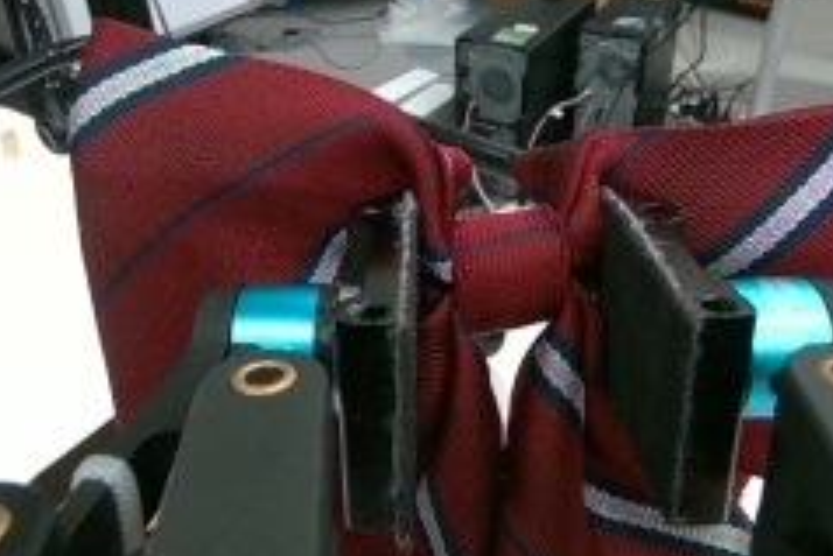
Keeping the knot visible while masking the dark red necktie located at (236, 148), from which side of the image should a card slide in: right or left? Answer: Left.
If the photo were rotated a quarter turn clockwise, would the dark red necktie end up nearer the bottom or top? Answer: Top.
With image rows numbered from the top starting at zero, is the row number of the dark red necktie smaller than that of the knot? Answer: Yes.
